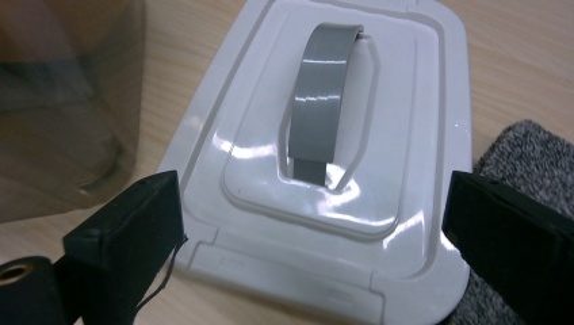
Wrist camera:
| depth at the surface at x=544, y=239 | 60 millimetres |
| depth at the surface at x=547, y=118 | 200 millimetres |
| depth at the surface at x=543, y=50 | 228 millimetres |
| depth at the surface at x=408, y=38 | 218 millimetres |
| depth at the surface at x=20, y=182 | 166 millimetres |
| depth at the surface at x=222, y=156 | 170 millimetres |
| point-to-point distance the surface at x=547, y=118–the surface at x=222, y=156 | 219 millimetres |
| the surface at x=253, y=209 depth | 156 millimetres |
